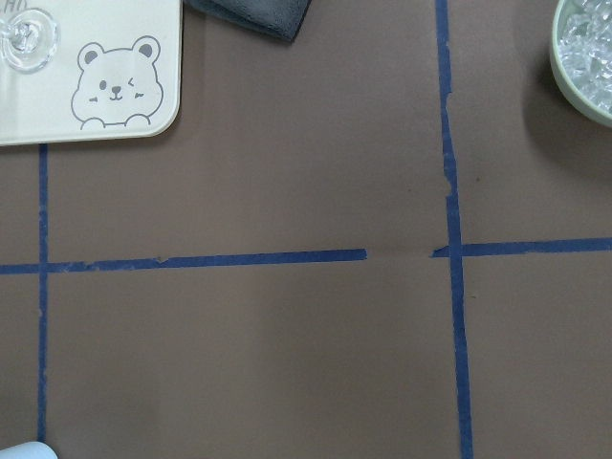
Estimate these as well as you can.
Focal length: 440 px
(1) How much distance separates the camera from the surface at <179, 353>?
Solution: 0.409 metres.
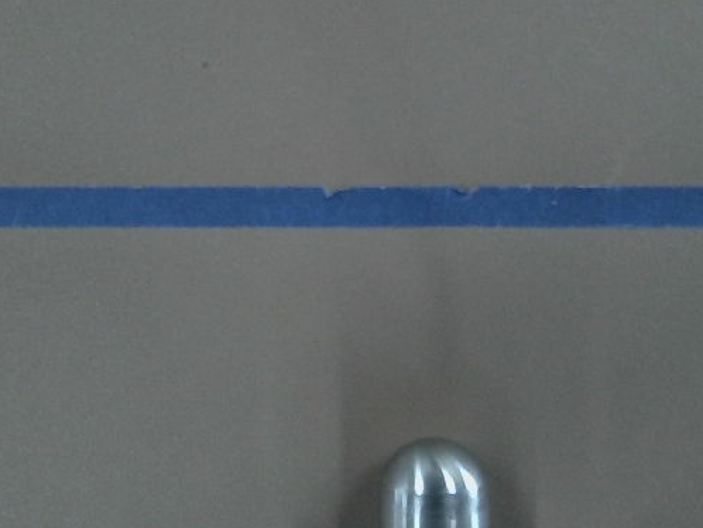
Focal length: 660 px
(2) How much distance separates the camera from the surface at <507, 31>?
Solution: 0.157 metres.
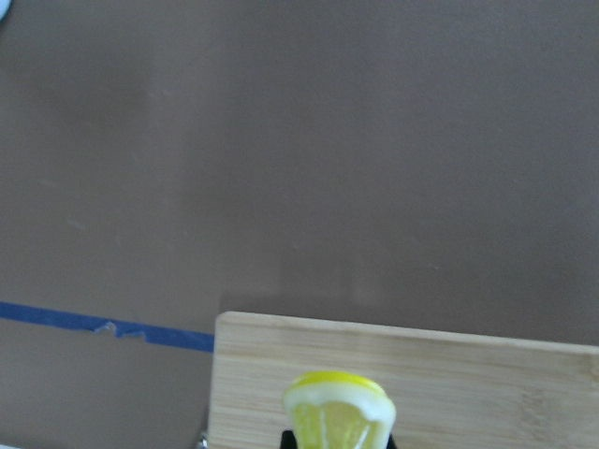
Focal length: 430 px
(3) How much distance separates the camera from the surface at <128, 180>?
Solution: 0.262 metres.
